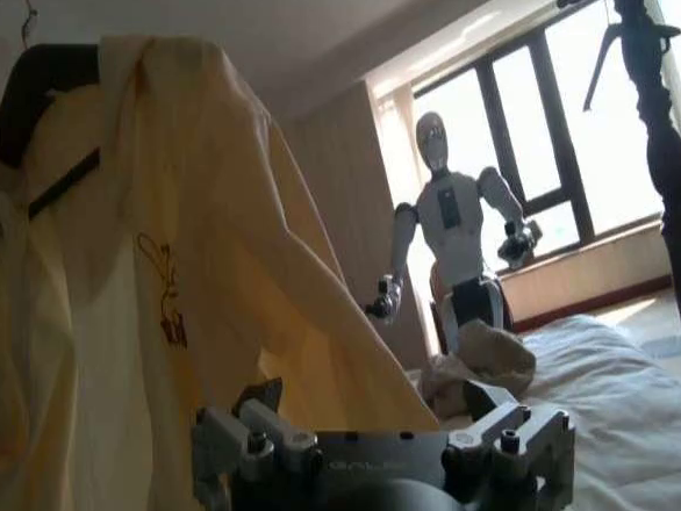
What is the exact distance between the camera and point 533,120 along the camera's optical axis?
165.24 inches

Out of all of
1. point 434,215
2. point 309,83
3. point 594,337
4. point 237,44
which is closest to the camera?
point 594,337

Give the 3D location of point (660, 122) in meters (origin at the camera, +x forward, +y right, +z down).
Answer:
(0.970, 0.845, -0.263)

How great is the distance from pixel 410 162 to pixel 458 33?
1.160 metres

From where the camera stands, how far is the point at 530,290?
13.769 ft

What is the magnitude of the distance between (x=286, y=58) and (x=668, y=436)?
125.46 inches

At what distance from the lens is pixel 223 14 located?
2.553m

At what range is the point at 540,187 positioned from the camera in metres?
4.355

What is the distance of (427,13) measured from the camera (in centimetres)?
325.8

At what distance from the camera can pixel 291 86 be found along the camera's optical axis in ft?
12.016

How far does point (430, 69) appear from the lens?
4.255 meters

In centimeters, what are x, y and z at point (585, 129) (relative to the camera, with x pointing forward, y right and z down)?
(401.1, 265.1, -102.2)

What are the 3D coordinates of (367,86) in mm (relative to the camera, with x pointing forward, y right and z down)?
(3658, 267, -1219)

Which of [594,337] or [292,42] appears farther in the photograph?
[292,42]

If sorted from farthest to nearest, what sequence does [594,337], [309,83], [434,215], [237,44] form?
[309,83] → [237,44] → [434,215] → [594,337]

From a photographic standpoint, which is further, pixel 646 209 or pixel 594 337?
pixel 646 209

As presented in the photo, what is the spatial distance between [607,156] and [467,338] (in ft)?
12.249

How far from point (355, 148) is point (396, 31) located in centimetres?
85.4

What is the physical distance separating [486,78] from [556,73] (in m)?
0.727

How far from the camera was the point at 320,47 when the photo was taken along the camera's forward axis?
326.4 cm

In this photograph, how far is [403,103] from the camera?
14.550ft

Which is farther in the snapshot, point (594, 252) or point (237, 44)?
point (594, 252)

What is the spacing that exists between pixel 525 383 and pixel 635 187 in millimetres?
3949
